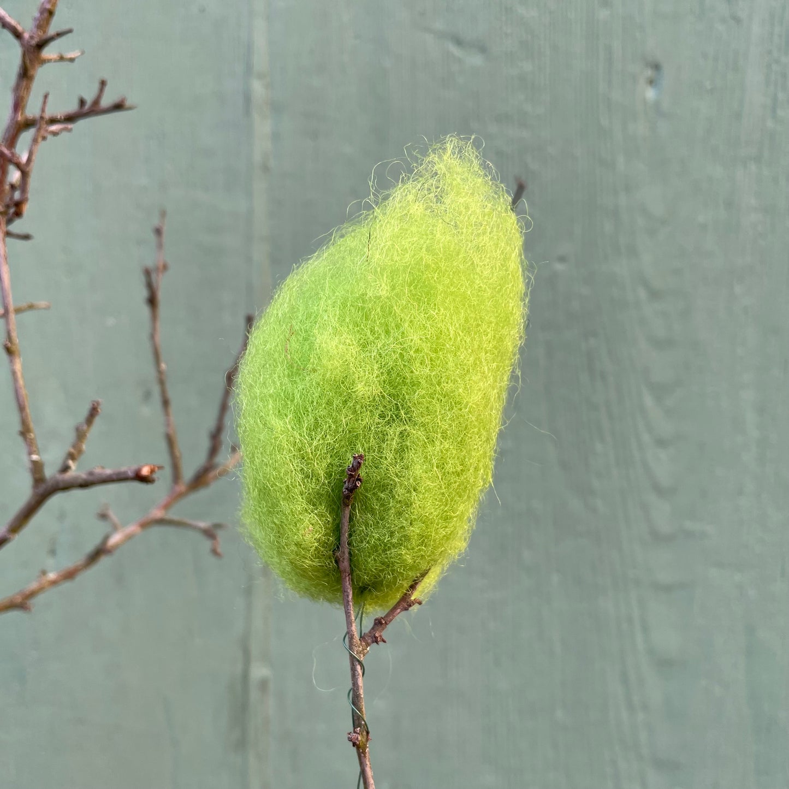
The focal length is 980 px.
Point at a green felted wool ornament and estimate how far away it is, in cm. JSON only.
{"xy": [385, 383], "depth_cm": 14.8}
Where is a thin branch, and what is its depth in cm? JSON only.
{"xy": [157, 350], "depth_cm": 20.7}
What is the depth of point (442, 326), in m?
0.148
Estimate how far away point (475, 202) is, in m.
0.154
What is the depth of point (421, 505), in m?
0.150
